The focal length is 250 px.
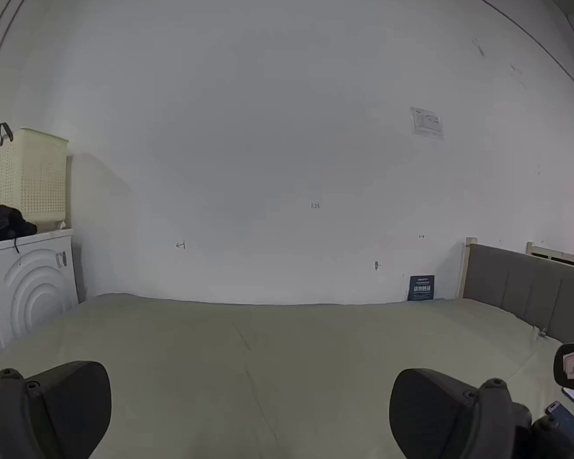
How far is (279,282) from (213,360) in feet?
1.990

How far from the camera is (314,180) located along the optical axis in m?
1.177

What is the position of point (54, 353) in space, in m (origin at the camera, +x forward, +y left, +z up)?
(0.456, 0.683, -0.362)

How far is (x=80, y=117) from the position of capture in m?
1.032

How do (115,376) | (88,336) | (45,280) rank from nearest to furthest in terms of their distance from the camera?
(115,376) → (88,336) → (45,280)

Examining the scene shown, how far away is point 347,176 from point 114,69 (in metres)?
1.449

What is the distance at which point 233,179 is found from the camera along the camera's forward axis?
114.2 centimetres

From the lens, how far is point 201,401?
1.432ft

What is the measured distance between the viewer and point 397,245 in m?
1.236

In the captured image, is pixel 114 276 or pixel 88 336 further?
pixel 114 276

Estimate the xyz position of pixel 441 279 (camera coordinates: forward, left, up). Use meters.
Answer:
(1.275, -0.909, -0.266)

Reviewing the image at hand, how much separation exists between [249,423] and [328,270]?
0.880 metres

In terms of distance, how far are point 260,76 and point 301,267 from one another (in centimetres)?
97.9

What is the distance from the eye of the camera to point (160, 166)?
1104 mm

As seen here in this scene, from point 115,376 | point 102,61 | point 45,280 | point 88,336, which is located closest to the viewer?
point 115,376

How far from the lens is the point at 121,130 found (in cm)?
106.9

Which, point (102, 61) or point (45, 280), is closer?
point (45, 280)

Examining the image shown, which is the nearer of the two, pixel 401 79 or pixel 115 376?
pixel 115 376

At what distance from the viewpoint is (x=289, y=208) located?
117.3cm

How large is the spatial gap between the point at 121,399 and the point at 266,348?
1.482ft

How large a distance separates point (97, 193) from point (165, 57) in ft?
2.758

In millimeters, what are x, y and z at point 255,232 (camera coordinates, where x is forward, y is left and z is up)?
(1164, 146, -12)

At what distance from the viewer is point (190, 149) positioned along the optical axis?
111.4 cm
